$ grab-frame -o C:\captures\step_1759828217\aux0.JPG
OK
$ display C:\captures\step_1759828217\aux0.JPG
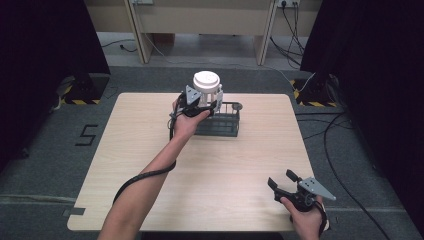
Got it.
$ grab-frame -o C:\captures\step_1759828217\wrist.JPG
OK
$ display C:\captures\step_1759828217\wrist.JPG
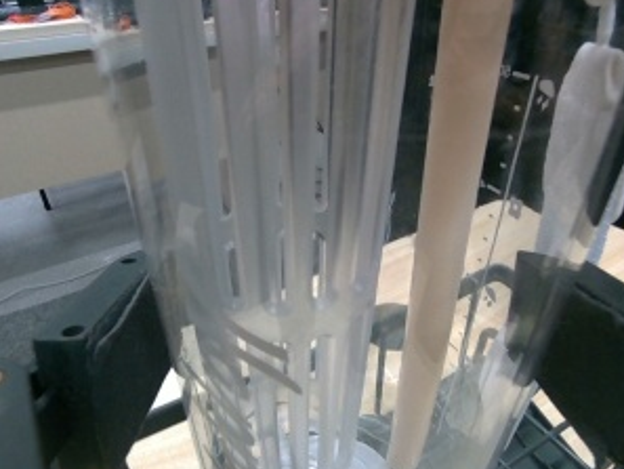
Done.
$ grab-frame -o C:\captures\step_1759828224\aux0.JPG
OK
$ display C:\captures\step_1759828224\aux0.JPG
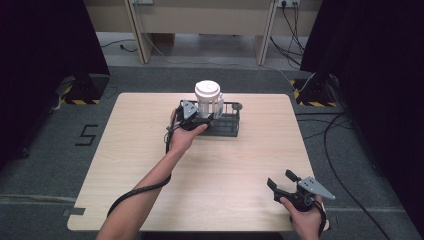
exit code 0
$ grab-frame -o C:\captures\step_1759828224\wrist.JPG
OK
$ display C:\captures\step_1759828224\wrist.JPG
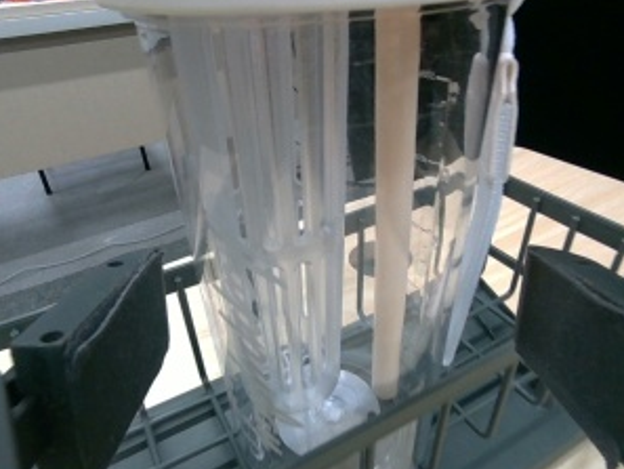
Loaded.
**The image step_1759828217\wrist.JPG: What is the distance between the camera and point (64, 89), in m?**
around 1.27 m

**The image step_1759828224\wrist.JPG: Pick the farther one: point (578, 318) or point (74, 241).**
point (74, 241)

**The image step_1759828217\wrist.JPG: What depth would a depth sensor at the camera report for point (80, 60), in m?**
around 1.25 m

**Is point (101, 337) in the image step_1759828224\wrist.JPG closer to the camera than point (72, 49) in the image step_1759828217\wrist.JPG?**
yes

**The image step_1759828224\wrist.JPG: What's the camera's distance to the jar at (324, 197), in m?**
around 0.10 m

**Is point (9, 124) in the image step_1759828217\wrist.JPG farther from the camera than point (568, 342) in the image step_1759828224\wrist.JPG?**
yes

